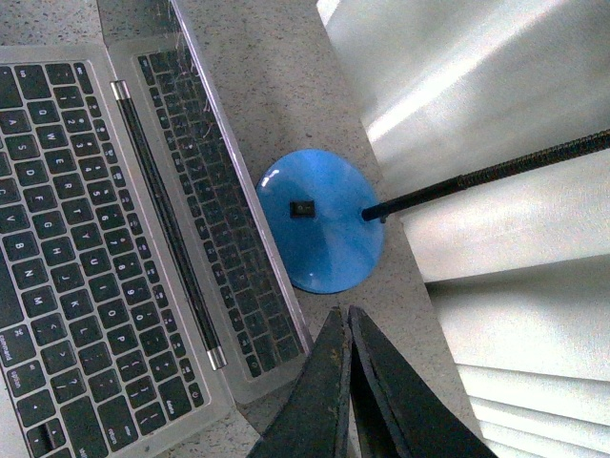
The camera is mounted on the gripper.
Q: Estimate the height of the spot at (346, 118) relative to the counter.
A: roughly 0.000 m
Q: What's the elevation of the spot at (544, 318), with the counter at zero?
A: roughly 0.114 m
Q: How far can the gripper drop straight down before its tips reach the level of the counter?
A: roughly 0.218 m
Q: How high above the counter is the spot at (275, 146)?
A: roughly 0.000 m
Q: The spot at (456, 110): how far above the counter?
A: roughly 0.110 m
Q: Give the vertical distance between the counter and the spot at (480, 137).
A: roughly 0.111 m
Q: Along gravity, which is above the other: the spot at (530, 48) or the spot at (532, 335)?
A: the spot at (530, 48)
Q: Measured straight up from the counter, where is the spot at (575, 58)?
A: roughly 0.202 m
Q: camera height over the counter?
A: roughly 0.305 m
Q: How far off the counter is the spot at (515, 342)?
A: roughly 0.083 m
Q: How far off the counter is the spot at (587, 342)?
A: roughly 0.145 m
